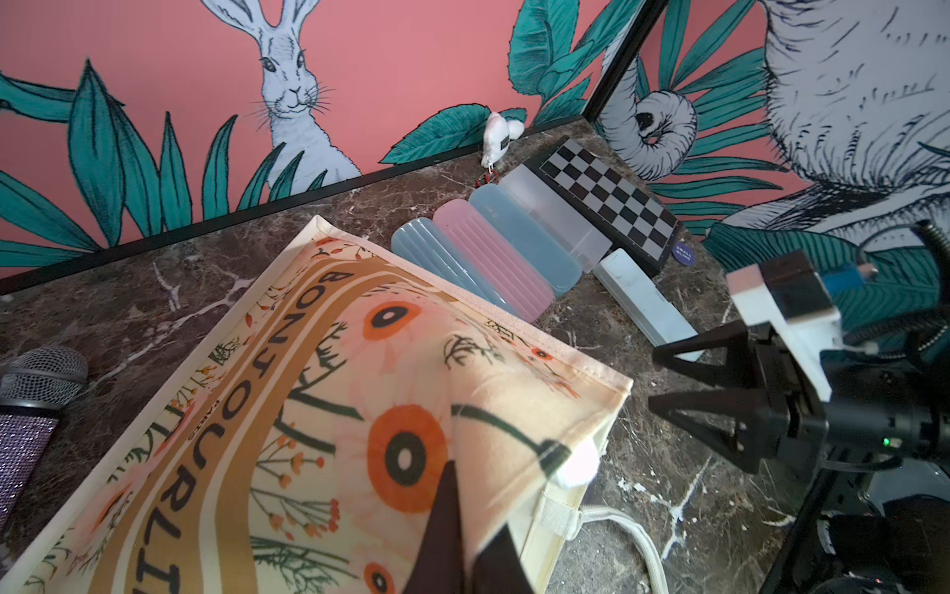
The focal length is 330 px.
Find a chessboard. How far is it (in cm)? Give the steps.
Position in the image: (631, 217)
Edge pixels: (553, 149), (669, 252)
Span in pixels = √((669 - 553)² + (252 - 149)²) = 155 px
Physical span ≈ 27.8 cm
Distance = focal length × physical span / span in pixels = 330 × 27.8 / 155 = 59.2 cm
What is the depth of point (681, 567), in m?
0.391
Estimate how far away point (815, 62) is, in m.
0.506
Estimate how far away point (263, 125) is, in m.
0.416
